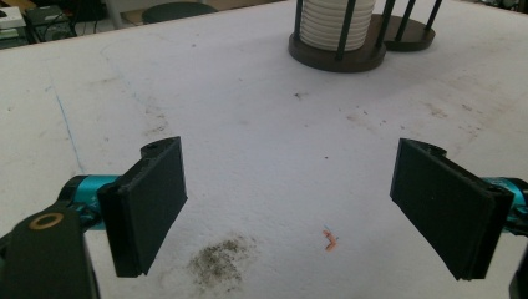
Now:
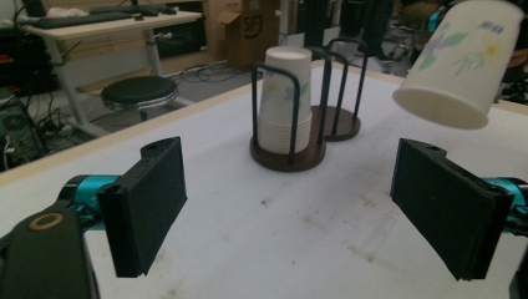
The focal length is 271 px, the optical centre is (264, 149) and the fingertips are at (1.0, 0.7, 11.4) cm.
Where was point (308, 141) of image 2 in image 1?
[363, 41]
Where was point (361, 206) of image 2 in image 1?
[427, 114]
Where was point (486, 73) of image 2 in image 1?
out of view
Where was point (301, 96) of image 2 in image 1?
out of view
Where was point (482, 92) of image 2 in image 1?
out of view
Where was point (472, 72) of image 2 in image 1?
out of view
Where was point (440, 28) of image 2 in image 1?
out of view
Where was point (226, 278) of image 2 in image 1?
[236, 160]
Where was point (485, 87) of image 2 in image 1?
out of view
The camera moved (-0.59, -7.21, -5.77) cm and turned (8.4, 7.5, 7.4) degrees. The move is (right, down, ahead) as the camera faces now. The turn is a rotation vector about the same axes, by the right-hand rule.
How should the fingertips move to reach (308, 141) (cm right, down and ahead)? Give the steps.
Same point in image 1: (363, 41)
Lens distortion: small
Without the rotation = (363, 41) rotated by (-8.4, -7.5, -7.4) degrees = (310, 79)
Disparity in y = 79 − 141 = -62 px
Pixels from centre = 79 − 149 = -70 px
Depth = (focal length × move down − pixels from centre × move ahead) / disparity = (271 × (-7.21) − (-70) × (-5.77)) / (-62) = (-1953.91 − 403.9) / (-62) = -2357.81 / (-62) = 38.0 cm
Right of the camera = (x − centre x) × depth / focal length = (308 − 264) × 38.0 / 271 = 6.2 cm
Down from the camera = (y − centre y) × depth / focal length = (141 − 149) × 38.0 / 271 = -1.1 cm
From the fingertips = (right, down, depth) − fingertips = (6.2, -1.1, 38.0) − (1.0, 0.7, 11.4) = (5.2, -1.8, 26.6) cm
Between the fingers? no
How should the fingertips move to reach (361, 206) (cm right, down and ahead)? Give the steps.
Same point in image 1: (427, 114)
Lens distortion: small
Without the rotation = (427, 114) rotated by (-8.4, -7.5, -7.4) degrees = (378, 138)
Disparity in y = 138 − 206 = -68 px
Pixels from centre = 138 − 149 = -11 px
Depth = (focal length × move down − pixels from centre × move ahead) / disparity = (271 × (-7.21) − (-11) × (-5.77)) / (-68) = (-1953.91 − 63.47) / (-68) = -2017.38 / (-68) = 29.7 cm
Right of the camera = (x − centre x) × depth / focal length = (361 − 264) × 29.7 / 271 = 10.6 cm
Down from the camera = (y − centre y) × depth / focal length = (206 − 149) × 29.7 / 271 = 6.2 cm
From the fingertips = (right, down, depth) − fingertips = (10.6, 6.2, 29.7) − (1.0, 0.7, 11.4) = (9.6, 5.5, 18.3) cm
Between the fingers? no
